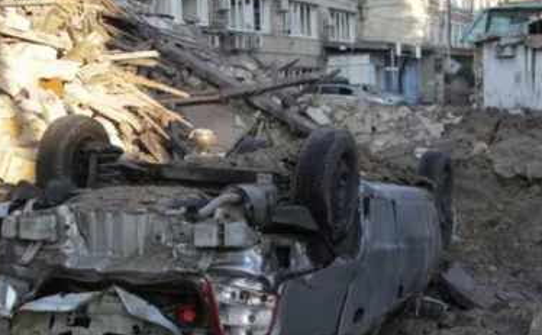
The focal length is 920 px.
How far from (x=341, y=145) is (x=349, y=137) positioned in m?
0.14

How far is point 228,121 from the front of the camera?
54.6ft

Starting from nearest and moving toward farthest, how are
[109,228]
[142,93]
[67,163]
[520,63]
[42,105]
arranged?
[109,228], [67,163], [42,105], [142,93], [520,63]

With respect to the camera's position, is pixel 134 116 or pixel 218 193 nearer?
pixel 218 193

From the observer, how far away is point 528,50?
3584 centimetres

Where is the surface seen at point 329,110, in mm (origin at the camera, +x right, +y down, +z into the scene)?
(1672, -1617, 26348)

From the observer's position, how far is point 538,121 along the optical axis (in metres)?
24.3

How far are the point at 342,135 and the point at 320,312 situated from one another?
44.2 inches

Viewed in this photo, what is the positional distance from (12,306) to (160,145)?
8.29 meters

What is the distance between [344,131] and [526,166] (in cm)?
757

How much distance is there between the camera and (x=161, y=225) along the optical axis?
5.21m

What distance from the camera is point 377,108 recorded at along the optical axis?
28011 millimetres

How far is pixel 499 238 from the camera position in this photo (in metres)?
11.1

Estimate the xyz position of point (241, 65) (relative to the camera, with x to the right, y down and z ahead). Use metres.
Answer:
(-0.76, -2.58, 23.42)

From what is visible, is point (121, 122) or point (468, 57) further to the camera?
point (468, 57)

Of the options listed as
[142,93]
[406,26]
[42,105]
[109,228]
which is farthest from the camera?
[406,26]

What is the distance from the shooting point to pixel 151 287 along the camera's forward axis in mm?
5187

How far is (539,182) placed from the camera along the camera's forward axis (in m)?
12.7

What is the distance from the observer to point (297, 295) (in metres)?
5.32

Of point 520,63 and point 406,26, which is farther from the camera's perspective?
point 406,26

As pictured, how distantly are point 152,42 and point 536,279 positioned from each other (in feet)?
32.4

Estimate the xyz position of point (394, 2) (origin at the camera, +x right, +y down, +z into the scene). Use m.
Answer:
(6.53, -8.73, 48.75)

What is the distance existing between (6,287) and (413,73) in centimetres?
4344
